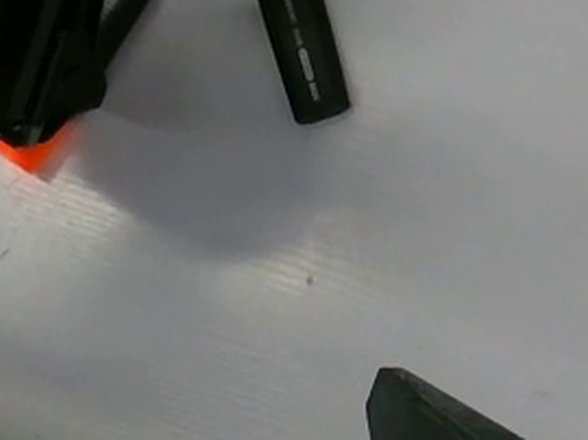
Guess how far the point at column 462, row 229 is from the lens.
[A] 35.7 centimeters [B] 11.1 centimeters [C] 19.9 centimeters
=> [A]
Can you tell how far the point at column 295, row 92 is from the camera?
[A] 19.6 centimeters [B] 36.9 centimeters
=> [B]
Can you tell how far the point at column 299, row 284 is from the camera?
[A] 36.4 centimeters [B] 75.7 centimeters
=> [A]
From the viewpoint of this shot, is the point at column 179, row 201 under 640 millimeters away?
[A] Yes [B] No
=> [A]
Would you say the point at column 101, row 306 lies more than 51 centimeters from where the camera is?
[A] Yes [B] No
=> [B]
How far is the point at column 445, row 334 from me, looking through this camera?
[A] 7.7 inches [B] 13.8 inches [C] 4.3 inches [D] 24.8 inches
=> [B]
